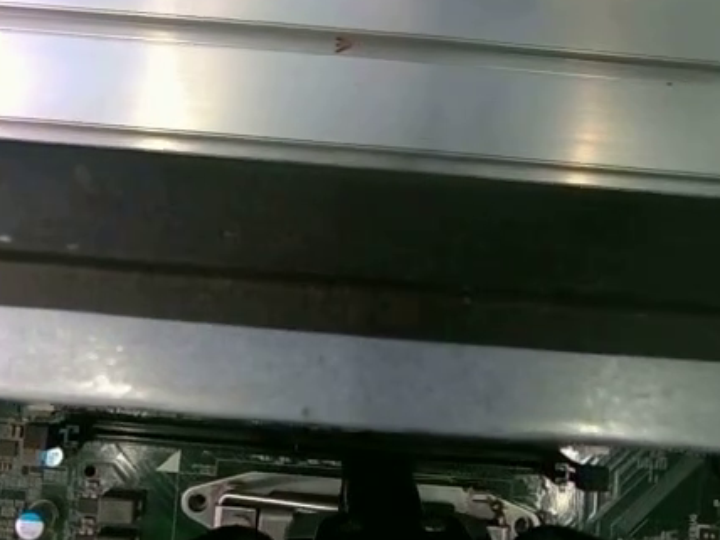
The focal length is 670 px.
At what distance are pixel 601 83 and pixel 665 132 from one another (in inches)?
1.11

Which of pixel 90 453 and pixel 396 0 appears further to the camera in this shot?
pixel 396 0

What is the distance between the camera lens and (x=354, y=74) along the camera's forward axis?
0.230 m

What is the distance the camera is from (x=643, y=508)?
20.1cm

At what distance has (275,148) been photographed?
0.743ft

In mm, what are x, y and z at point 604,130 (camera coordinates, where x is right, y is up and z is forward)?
(86, 49, 234)

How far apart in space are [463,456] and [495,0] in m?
0.153

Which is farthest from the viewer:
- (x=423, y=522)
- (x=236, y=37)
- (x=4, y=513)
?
(x=236, y=37)

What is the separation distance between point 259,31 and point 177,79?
0.110 feet

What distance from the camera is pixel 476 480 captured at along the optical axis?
19.7 cm

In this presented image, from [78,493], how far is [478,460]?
11.5 centimetres

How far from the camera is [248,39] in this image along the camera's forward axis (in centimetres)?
22.7

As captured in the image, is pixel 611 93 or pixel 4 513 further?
pixel 611 93

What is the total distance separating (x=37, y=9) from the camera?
0.220 metres

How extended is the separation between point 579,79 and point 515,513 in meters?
0.146

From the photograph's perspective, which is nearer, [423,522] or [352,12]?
[423,522]

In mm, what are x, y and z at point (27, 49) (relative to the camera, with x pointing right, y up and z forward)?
(-115, 76, 220)

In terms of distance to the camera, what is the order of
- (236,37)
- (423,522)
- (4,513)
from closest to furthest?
(423,522) < (4,513) < (236,37)

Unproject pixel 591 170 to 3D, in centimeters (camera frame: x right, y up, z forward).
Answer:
(8.0, 3.5, 23.3)

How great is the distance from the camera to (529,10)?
23.2cm

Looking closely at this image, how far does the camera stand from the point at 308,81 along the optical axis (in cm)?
22.8

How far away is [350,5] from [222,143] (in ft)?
0.216

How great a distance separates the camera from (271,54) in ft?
0.747
